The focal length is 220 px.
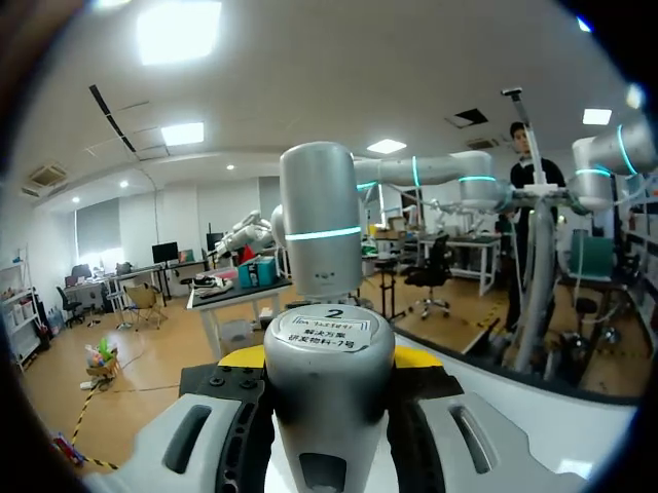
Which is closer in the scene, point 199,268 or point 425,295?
point 425,295

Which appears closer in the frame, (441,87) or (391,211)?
(441,87)

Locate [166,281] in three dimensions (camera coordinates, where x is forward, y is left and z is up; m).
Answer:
(3.571, 3.554, -0.582)

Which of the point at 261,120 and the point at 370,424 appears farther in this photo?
the point at 261,120

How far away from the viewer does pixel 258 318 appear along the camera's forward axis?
2350 millimetres

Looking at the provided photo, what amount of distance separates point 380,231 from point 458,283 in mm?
2005

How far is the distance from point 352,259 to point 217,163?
4.128 meters

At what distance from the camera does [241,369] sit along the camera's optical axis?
0.075 metres

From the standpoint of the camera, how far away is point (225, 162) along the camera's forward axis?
3.417 m

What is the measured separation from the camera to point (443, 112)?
2.331 meters

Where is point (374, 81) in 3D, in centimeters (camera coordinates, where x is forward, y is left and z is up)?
(178.3, -44.0, 188.1)

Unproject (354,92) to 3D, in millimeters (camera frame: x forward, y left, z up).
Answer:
(2018, -232, 1884)

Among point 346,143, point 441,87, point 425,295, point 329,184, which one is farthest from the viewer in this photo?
point 346,143

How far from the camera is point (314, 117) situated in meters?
2.584

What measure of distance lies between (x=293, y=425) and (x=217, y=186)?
505.9 cm

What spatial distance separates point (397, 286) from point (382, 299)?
1406 millimetres

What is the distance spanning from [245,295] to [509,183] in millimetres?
1548

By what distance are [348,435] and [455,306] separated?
280.7cm

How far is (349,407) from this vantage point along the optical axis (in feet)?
0.207

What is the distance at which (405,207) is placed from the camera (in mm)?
5317

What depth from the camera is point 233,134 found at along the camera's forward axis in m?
2.613

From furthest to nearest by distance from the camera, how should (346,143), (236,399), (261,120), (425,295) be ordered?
(346,143) → (425,295) → (261,120) → (236,399)

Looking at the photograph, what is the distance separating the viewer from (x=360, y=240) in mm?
270
